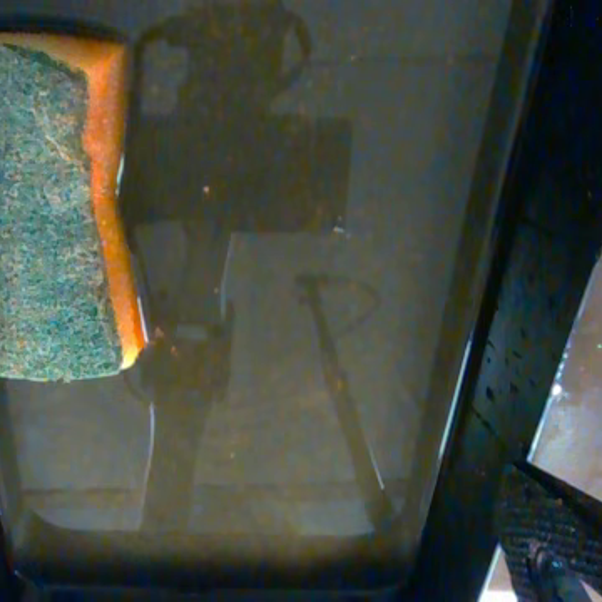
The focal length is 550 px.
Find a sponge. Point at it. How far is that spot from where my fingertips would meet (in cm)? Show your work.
Where the fingertips would meet: at (228, 494), depth ≈ 9.5 cm
Sponge: at (9, 97), depth ≈ 11.6 cm
Forward = object depth - fingertip depth = 11.6 - 9.5 = 2.1 cm
Right of the fingertips ≈ -4.7 cm
Down from the fingertips ≈ -7.8 cm
Straight-line distance = √(forward² + right² + down²) = √(2.1² + (-4.7)² + (-7.8)²) = 9.3 cm
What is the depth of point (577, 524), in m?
0.074
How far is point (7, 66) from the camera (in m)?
0.113
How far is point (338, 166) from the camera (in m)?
0.164
